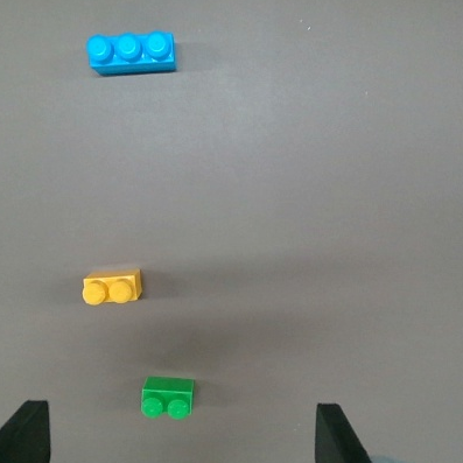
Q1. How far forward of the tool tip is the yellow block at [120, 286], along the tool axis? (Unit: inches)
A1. About 14.5 inches.

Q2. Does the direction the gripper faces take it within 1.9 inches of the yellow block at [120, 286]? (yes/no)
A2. No.

